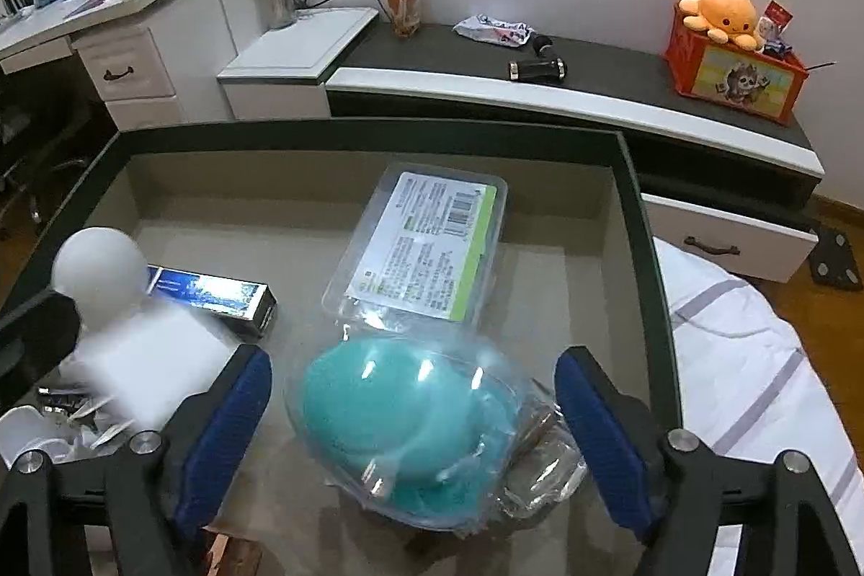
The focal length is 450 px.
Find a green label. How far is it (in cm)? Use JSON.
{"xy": [425, 249], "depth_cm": 17.6}
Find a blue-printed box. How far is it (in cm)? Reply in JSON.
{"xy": [210, 294], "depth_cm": 18.8}
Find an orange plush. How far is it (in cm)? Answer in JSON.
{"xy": [724, 11], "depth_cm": 67.2}
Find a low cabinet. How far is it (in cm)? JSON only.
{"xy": [567, 89], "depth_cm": 86.3}
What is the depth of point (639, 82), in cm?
87.8
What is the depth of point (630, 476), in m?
0.07
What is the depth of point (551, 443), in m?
0.15
